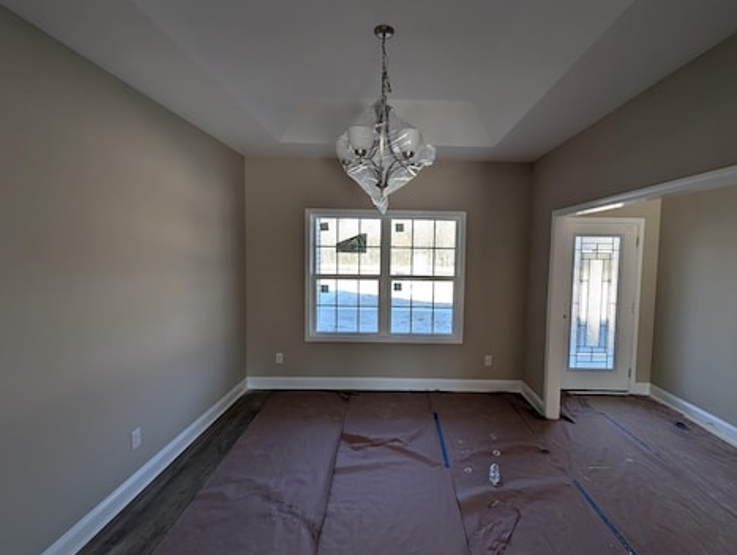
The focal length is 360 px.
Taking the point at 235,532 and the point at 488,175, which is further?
the point at 488,175

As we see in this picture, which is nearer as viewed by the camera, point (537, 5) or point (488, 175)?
point (537, 5)

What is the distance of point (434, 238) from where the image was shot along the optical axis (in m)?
3.99

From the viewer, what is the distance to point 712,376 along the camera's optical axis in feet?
9.98

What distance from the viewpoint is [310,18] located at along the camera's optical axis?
6.09ft

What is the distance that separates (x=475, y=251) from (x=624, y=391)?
229 cm

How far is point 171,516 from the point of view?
2307 millimetres

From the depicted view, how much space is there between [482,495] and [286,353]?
2529mm

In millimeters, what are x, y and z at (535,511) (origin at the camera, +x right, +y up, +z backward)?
(1038, -1429, -2157)

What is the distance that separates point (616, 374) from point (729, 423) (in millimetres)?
1043

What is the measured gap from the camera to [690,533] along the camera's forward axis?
193 cm

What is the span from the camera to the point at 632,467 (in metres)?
2.55

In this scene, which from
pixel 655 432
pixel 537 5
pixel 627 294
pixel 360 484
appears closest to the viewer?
pixel 537 5

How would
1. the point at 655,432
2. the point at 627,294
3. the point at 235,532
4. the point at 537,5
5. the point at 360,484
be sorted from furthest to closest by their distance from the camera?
the point at 627,294, the point at 655,432, the point at 360,484, the point at 235,532, the point at 537,5

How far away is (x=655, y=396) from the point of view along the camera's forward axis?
3.70 m

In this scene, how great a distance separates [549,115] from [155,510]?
11.9ft

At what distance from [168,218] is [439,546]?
2.73m

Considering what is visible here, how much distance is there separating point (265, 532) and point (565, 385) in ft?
11.1

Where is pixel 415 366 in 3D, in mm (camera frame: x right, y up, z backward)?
(565, -996, -4082)

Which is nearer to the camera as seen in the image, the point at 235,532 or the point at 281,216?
the point at 235,532

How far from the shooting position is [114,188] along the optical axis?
2.25m

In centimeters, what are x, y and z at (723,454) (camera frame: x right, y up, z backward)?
(283, -140, -265)

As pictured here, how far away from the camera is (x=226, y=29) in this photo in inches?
74.3
